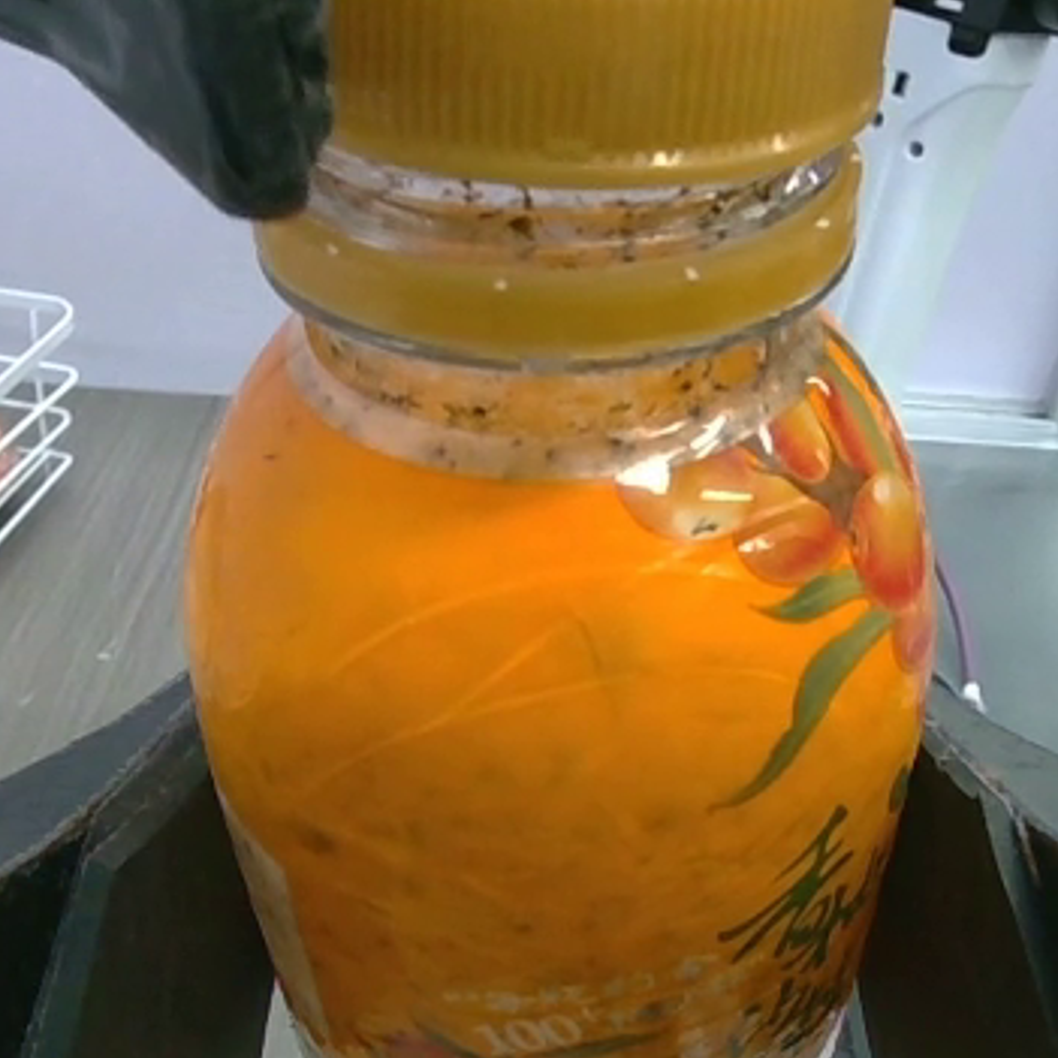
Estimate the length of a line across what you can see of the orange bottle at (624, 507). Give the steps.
Actual size ≈ 5.6 cm
Edges: (194, 507), (923, 507)
Apparent size = 923 − 194 = 729 px
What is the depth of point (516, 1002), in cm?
9.1
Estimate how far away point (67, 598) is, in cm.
62.5
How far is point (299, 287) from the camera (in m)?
0.072
